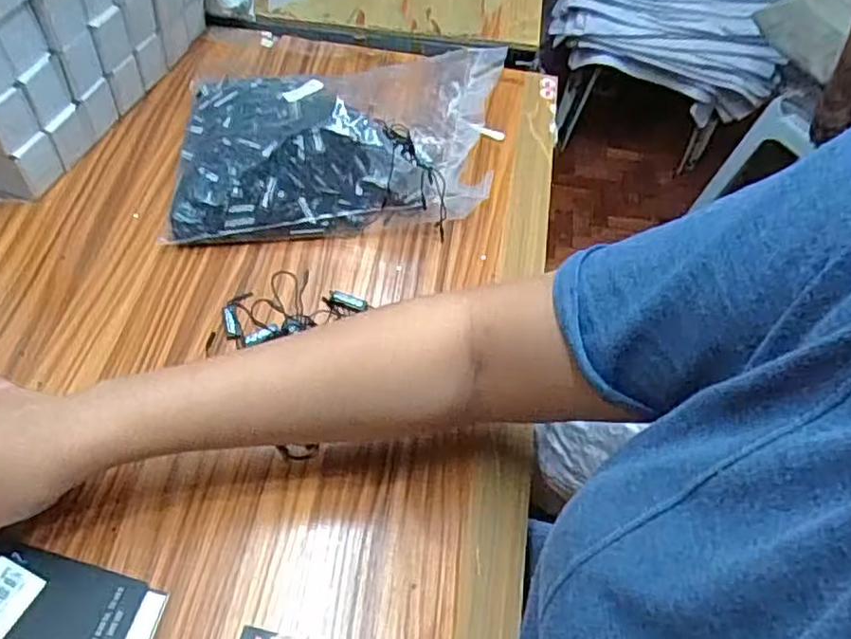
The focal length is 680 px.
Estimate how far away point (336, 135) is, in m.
0.51
